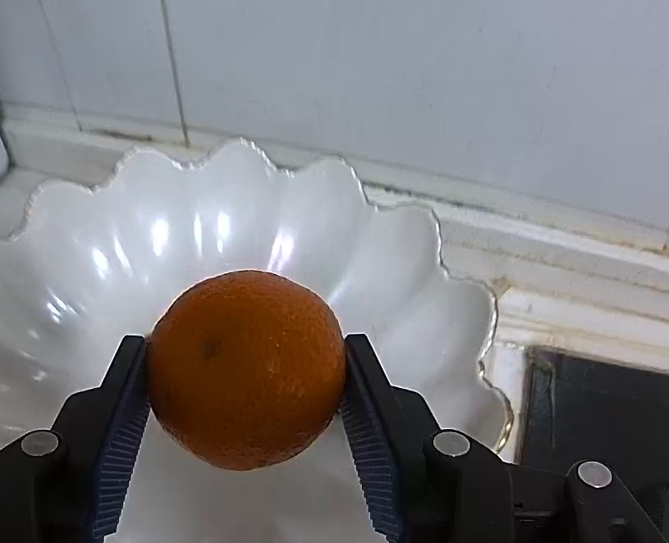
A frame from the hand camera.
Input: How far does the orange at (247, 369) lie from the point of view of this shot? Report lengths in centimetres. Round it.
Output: 10 cm
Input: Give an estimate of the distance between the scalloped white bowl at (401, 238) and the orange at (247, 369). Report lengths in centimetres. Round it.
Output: 19 cm
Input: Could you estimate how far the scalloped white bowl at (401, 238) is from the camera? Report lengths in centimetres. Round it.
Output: 28 cm
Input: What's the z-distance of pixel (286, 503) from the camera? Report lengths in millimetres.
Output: 221 mm
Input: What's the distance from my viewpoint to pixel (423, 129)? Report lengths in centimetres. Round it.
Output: 29 cm
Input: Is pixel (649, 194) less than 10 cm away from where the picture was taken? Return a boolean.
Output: false
